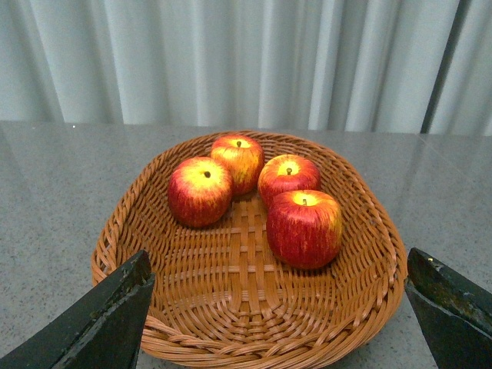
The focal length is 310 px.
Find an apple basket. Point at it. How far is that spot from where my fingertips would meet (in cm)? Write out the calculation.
Where the fingertips would meet: at (272, 253), depth ≈ 10.2 cm
Apple basket: at (231, 307), depth ≈ 24.7 cm
Forward = object depth - fingertip depth = 24.7 - 10.2 = 14.5 cm
Right of the fingertips ≈ -2.0 cm
Down from the fingertips ≈ 7.5 cm
Total distance = sqrt(forward^2 + right^2 + down^2) = sqrt(14.5^2 + (-2.0)^2 + 7.5^2) = 16.4 cm
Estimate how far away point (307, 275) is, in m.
0.276
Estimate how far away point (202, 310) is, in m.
0.243
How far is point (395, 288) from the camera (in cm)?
19.5
